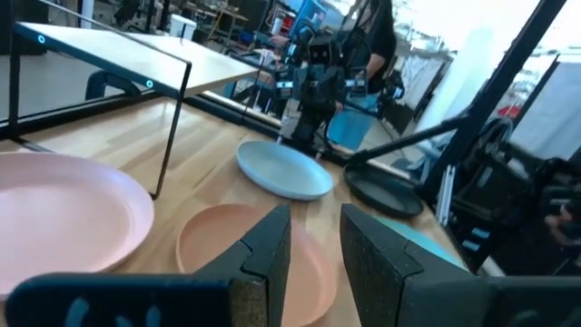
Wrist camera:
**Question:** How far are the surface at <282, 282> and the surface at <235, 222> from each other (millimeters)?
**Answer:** 331 mm

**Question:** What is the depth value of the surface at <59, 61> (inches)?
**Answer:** 122.2 in

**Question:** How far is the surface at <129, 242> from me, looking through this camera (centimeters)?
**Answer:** 29.8 cm

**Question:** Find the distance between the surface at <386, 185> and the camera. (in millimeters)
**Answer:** 749 mm

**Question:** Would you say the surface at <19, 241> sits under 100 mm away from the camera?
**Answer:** nope

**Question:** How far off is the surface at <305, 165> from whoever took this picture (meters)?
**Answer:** 0.651 m

